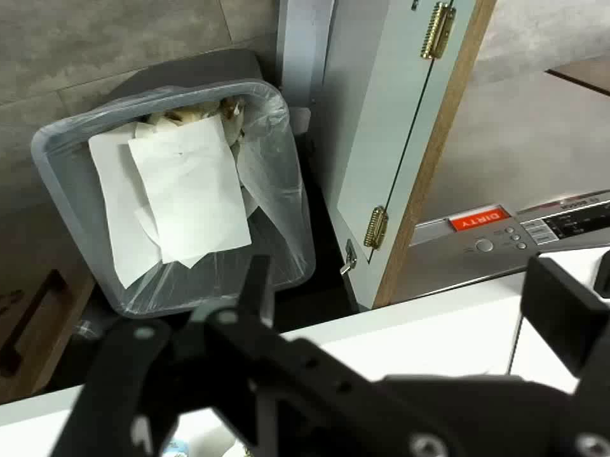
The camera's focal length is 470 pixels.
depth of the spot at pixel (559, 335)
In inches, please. It's about 5 inches away.
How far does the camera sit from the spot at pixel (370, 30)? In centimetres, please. 66 centimetres or so.
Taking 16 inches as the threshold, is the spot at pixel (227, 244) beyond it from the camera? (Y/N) Y
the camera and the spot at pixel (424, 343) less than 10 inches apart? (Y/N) N
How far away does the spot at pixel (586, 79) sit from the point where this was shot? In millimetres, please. That's 1057 millimetres.
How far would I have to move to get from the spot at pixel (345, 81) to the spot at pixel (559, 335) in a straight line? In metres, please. Close to 0.72 metres.
